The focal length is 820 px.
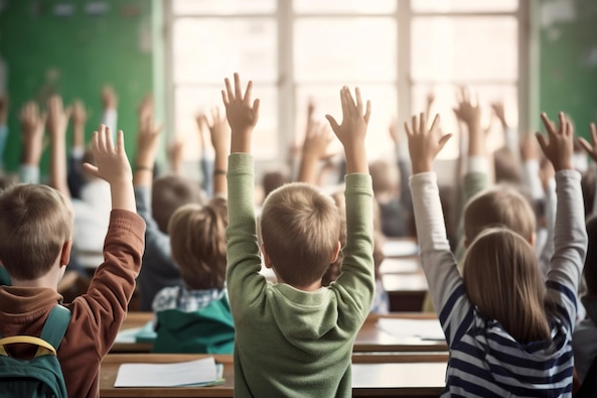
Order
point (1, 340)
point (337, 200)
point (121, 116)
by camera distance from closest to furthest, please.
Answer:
point (1, 340)
point (337, 200)
point (121, 116)

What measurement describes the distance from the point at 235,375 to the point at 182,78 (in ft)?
20.1

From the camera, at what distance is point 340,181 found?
5.99 metres

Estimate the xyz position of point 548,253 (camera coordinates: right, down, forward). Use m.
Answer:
(0.75, 0.16, 2.46)

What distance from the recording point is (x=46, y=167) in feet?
24.0

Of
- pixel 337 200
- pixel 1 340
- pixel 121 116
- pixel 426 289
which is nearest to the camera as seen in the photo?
pixel 1 340

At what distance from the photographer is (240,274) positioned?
1574mm

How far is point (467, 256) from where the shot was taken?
1696 mm

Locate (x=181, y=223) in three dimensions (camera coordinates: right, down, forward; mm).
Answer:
(-318, 66, 2244)

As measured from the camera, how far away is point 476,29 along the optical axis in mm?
7614

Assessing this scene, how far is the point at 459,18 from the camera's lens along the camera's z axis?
759 cm

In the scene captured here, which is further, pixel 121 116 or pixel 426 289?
pixel 121 116

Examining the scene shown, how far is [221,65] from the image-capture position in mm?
7555

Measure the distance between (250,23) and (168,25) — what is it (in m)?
0.74

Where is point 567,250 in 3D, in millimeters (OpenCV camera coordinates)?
(582, 111, 1777)

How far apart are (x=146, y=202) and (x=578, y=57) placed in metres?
5.73

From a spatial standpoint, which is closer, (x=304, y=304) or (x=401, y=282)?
(x=304, y=304)

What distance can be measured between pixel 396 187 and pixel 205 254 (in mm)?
3065

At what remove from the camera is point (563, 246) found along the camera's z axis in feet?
5.87

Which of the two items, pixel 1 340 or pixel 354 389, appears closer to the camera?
pixel 1 340

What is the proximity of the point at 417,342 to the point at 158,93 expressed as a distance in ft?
18.0

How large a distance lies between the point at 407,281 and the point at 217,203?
50.6 inches

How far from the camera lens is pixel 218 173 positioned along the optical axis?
100 inches
